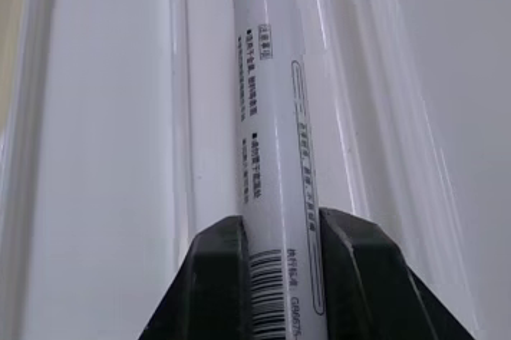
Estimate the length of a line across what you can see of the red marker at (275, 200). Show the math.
True size ≈ 1.2 cm
Edges: (242, 202), (317, 198)
Apparent size = √((317 - 242)² + (202 - 198)²) = 75 px
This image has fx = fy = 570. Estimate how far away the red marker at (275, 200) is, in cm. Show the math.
Distance = focal length · true size / apparent size = 570 · 1.2 / 75 = 9.1 cm
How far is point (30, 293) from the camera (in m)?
0.121
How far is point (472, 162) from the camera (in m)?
0.131
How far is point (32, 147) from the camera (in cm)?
13.7
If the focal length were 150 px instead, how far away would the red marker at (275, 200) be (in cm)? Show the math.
Distance = focal length · true size / apparent size = 150 · 1.2 / 75 = 2.4 cm
